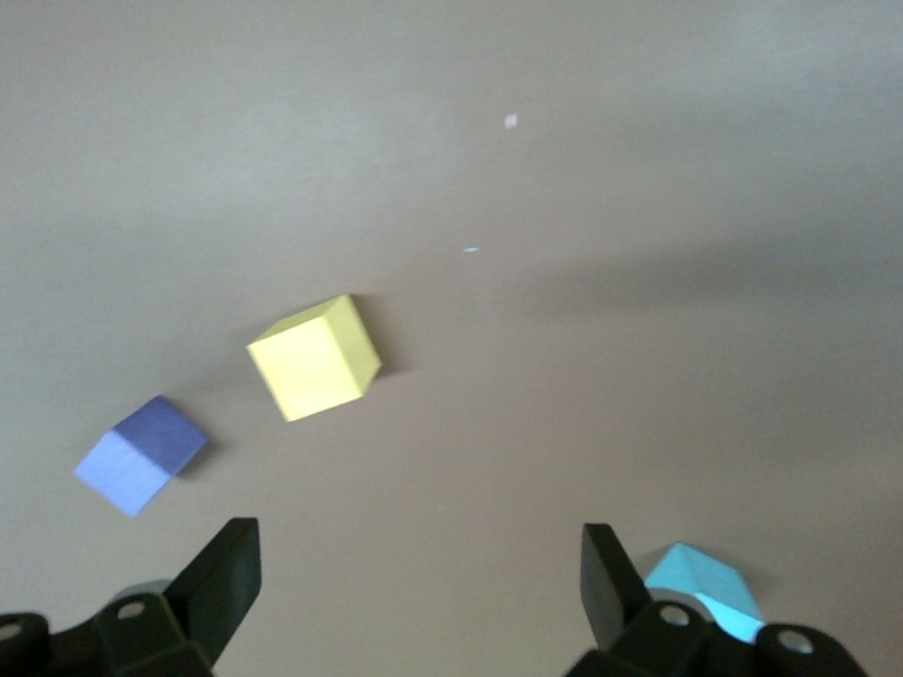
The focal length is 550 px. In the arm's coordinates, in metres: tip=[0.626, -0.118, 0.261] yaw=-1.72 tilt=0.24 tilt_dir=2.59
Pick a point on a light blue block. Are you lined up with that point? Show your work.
Light blue block: pixel (687, 571)
Going straight down, the gripper lands at: (475, 319)
Error right in the picture ≈ 0.172 m
Error up in the picture ≈ -0.206 m
Picture right, in the arm's axes = (cos(yaw), sin(yaw)) = (cos(-1.72), sin(-1.72)) = (-0.149, -0.989)
Picture up, in the arm's axes = (-sin(yaw), cos(yaw)) = (0.989, -0.149)
Move = error right × picture right + error up × picture up = 0.172 × (-0.149, -0.989) + (-0.206) × (0.989, -0.149) = (-0.229, -0.139) m
New position = tip + move = (0.626, -0.118) + (-0.229, -0.139) = (0.397, -0.257) m
Length of the move = √((-0.229)² + (-0.139)²) = 0.268 m
Lined up (within 0.02 m)? 0.268 ≥ 0.02, so no
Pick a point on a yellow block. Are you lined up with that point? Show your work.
Yellow block: pixel (318, 363)
Going straight down, the gripper lands at: (475, 319)
Error right in the picture ≈ -0.106 m
Error up in the picture ≈ -0.017 m
Picture right, in the arm's axes = (cos(yaw), sin(yaw)) = (cos(-1.72), sin(-1.72)) = (-0.149, -0.989)
Picture up, in the arm's axes = (-sin(yaw), cos(yaw)) = (0.989, -0.149)
Move = error right × picture right + error up × picture up = -0.106 × (-0.149, -0.989) + (-0.017) × (0.989, -0.149) = (-0.001, 0.107) m
New position = tip + move = (0.626, -0.118) + (-0.001, 0.107) = (0.625, -0.011) m
Length of the move = √((-0.001)² + 0.107²) = 0.107 m
Lined up (within 0.02 m)? 0.107 ≥ 0.02, so no
